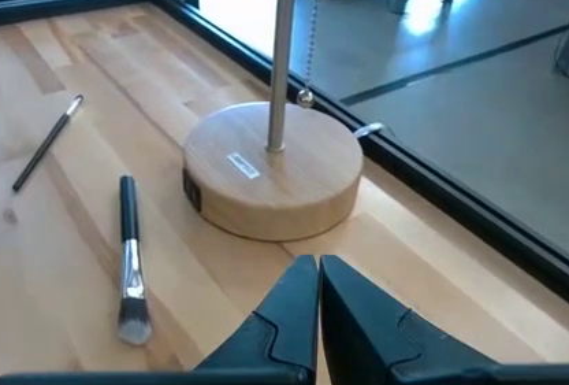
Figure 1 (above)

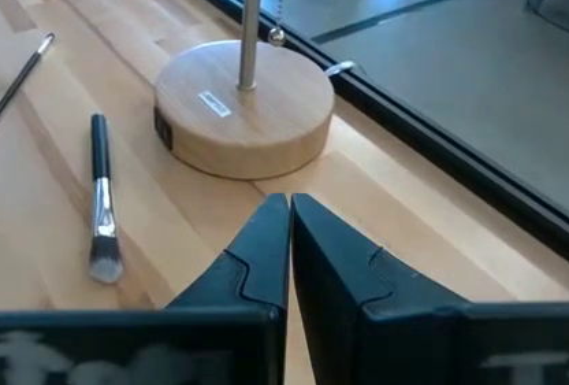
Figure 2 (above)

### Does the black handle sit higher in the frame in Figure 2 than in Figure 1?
yes

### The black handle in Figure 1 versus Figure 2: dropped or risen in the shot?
dropped

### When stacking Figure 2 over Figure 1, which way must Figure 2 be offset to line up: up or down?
down

